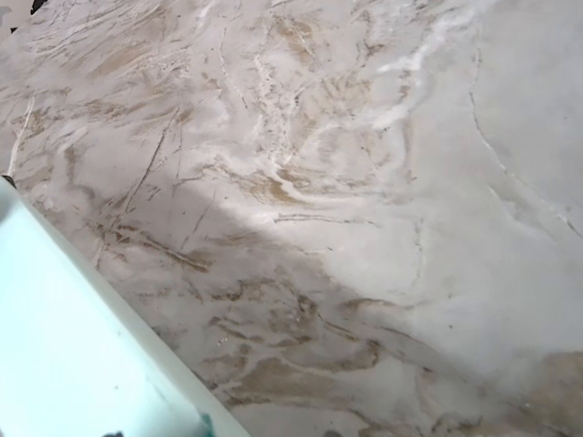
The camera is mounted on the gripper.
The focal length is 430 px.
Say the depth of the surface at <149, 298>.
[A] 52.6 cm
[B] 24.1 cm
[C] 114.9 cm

[B] 24.1 cm

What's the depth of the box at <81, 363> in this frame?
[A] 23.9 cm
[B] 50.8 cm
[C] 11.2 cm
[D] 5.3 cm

[C] 11.2 cm

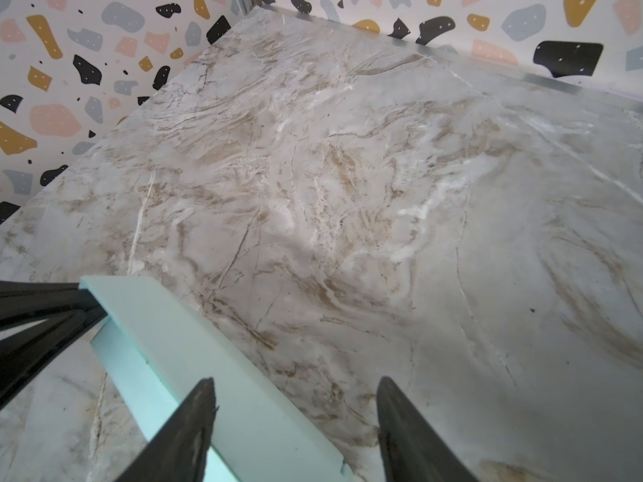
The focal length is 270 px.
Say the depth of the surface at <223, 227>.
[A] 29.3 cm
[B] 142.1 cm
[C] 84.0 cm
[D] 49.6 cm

[A] 29.3 cm

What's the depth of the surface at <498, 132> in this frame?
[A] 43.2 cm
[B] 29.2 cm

[B] 29.2 cm

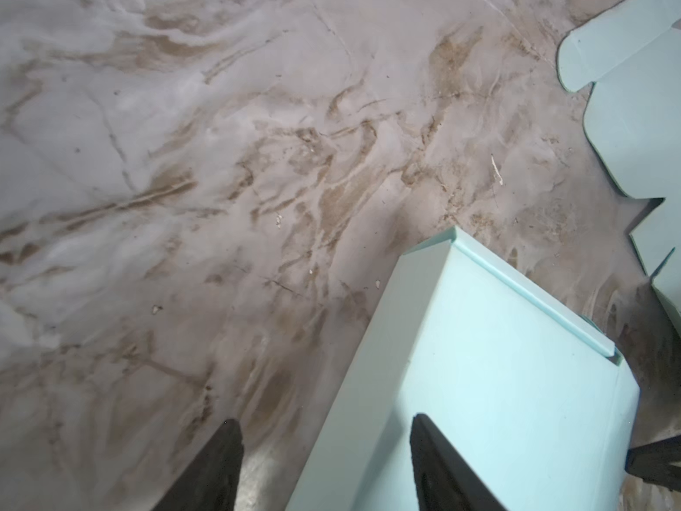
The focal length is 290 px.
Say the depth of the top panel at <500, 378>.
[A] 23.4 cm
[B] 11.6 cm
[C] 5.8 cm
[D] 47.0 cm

[B] 11.6 cm

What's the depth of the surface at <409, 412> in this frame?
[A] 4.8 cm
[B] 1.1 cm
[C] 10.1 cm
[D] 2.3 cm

[C] 10.1 cm

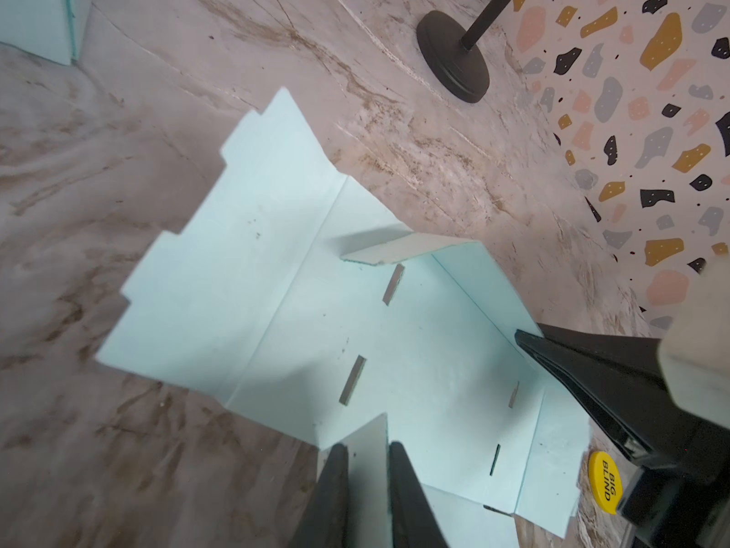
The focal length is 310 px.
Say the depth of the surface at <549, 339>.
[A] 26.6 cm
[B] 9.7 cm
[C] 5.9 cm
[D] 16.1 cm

[D] 16.1 cm

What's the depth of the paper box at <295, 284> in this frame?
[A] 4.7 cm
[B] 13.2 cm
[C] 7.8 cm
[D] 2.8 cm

[B] 13.2 cm

